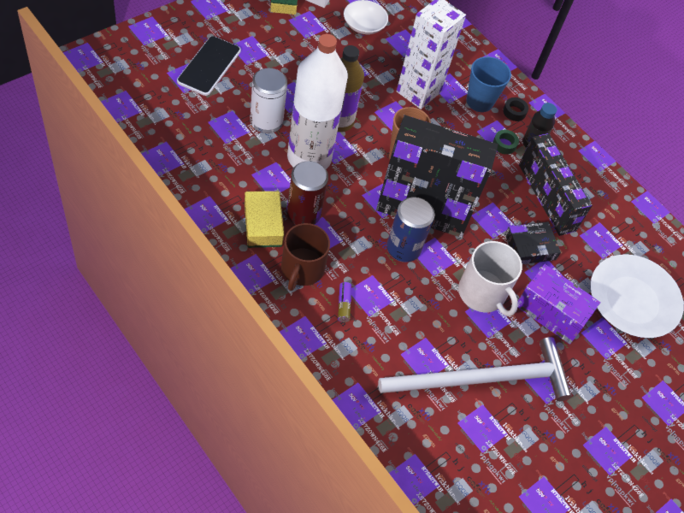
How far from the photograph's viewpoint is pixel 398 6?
6.619 feet

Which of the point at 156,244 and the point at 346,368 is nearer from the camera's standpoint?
the point at 346,368

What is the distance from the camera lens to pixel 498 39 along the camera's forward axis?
3.206 meters

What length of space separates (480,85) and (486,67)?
0.073 metres

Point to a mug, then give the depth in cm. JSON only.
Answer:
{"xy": [494, 269], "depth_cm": 164.9}

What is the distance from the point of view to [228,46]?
1874 millimetres

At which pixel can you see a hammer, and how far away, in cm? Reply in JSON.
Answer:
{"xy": [489, 375], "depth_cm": 152.6}

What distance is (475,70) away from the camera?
72.84 inches

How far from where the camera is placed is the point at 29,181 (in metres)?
2.632

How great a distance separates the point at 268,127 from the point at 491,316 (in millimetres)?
566

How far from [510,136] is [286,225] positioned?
51.4 centimetres

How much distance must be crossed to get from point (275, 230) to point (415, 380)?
0.367 m

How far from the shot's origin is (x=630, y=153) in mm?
2997

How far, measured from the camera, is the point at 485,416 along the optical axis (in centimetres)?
151.1

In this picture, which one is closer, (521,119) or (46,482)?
(521,119)

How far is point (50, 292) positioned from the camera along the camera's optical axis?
2.450 m

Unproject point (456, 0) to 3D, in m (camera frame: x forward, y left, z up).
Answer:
(3.288, -0.419, 0.941)

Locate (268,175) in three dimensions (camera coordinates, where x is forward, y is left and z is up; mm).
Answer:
(1720, 140, 155)
